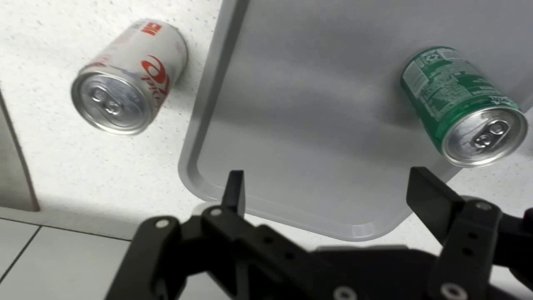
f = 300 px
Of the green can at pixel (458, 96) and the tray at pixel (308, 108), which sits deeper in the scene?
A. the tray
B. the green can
A. the tray

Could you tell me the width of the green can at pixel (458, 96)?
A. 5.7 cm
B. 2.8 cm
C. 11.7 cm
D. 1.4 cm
A. 5.7 cm

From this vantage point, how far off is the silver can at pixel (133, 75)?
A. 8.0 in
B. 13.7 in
A. 8.0 in

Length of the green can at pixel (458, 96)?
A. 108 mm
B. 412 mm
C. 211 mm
A. 108 mm

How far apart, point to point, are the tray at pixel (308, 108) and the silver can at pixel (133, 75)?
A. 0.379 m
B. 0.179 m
B. 0.179 m

